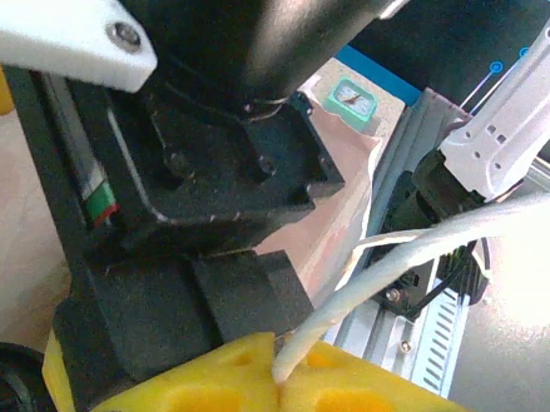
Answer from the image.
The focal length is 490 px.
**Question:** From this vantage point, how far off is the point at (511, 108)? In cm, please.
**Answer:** about 35.5 centimetres

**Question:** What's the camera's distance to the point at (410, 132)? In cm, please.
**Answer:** about 68.4 centimetres

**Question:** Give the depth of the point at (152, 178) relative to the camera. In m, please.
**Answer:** about 0.075 metres

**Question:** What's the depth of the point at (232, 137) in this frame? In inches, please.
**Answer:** about 3.8 inches

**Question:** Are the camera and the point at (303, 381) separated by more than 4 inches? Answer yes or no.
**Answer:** no

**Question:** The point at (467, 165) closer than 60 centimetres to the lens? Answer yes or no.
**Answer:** yes

